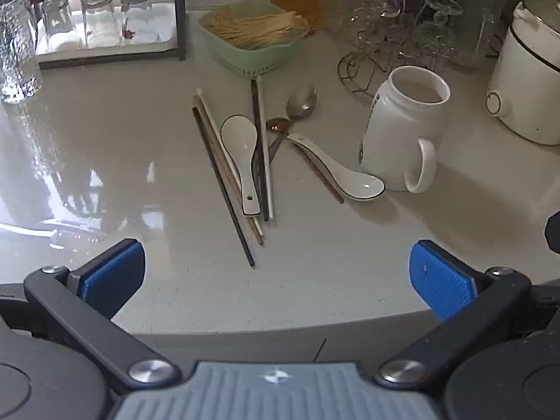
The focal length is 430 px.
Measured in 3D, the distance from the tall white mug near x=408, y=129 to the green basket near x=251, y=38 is 28.2 cm.
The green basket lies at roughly 60.1 cm from the camera.
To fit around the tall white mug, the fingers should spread 8.3 cm.
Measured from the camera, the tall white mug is 42.5 cm away.
